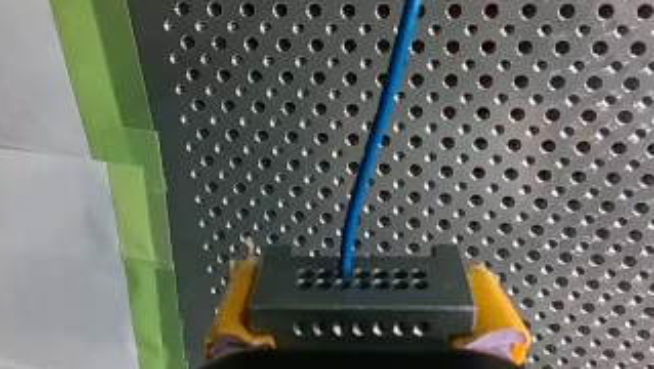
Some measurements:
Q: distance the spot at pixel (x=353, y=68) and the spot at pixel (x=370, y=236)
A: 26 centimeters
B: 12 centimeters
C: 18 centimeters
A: B: 12 centimeters
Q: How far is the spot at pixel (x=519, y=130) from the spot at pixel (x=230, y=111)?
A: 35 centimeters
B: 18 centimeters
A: B: 18 centimeters
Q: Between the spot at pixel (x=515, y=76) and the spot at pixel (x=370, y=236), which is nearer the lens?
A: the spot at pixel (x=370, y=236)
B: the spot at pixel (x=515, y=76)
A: B: the spot at pixel (x=515, y=76)
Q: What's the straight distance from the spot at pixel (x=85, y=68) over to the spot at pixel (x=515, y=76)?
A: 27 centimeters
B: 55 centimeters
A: A: 27 centimeters
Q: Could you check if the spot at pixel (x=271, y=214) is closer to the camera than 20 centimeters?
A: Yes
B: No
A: B: No
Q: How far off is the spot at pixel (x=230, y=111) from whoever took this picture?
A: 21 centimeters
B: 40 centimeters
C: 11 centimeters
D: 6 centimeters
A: B: 40 centimeters
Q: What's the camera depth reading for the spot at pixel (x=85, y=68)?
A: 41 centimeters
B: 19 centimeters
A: A: 41 centimeters
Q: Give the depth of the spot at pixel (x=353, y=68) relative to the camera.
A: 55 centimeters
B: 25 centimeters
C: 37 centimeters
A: C: 37 centimeters
